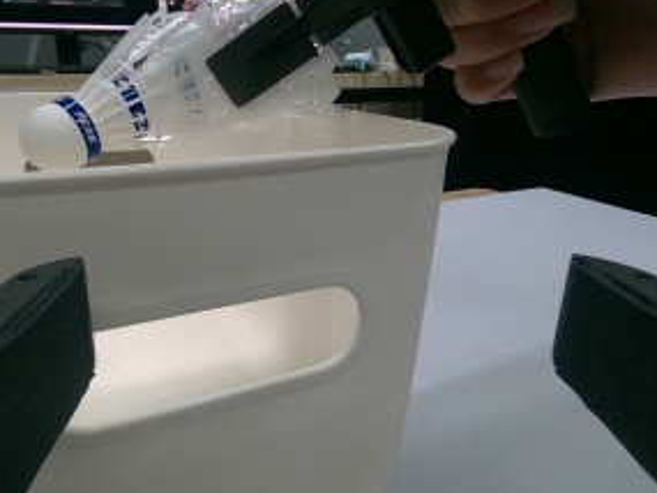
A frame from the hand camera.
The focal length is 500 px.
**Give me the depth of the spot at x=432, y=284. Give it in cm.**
41.8 cm.

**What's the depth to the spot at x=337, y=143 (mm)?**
224 mm.

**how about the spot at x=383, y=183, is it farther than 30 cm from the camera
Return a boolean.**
False

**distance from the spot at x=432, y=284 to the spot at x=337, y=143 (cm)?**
22.2 cm.

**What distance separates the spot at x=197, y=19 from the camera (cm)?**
19.8 cm.

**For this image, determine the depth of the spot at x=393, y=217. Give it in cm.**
14.7 cm.

